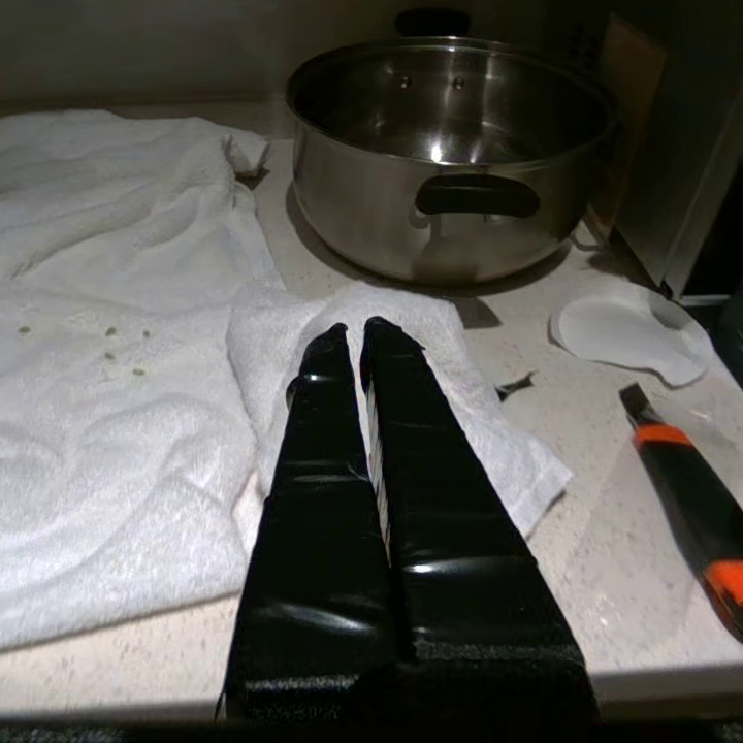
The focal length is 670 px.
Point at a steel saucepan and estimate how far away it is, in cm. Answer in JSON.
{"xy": [455, 130], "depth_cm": 61.6}
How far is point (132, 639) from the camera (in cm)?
32.4
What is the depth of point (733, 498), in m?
0.368
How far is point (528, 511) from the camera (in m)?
0.342
